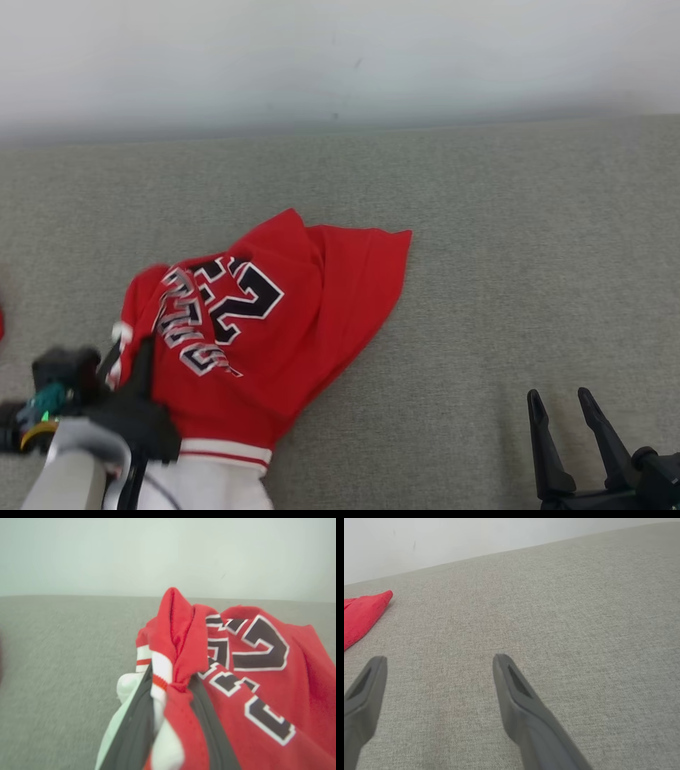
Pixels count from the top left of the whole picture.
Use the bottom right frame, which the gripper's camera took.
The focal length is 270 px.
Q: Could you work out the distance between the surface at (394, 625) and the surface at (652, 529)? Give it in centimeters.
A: I get 38.4 cm.
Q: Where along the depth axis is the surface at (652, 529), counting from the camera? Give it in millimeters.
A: I'd say 425 mm.
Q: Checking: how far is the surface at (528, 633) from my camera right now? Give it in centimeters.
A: Approximately 23.4 cm.
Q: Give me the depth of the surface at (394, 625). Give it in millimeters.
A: Around 259 mm.
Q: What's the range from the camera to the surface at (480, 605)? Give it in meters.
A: Looks like 0.276 m.
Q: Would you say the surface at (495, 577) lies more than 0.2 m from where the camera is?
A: yes
